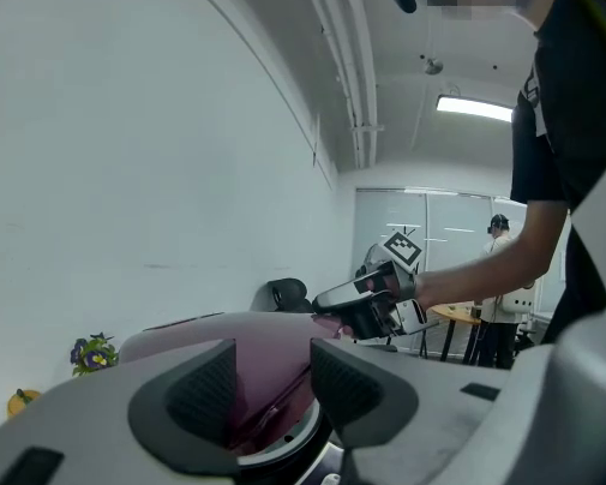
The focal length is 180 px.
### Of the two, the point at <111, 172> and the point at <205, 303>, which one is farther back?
point at <205, 303>

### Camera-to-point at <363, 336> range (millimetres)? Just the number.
268

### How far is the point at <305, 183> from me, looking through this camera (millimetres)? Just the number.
1490

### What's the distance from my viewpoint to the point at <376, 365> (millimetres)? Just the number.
63

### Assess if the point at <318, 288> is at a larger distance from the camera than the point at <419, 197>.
No

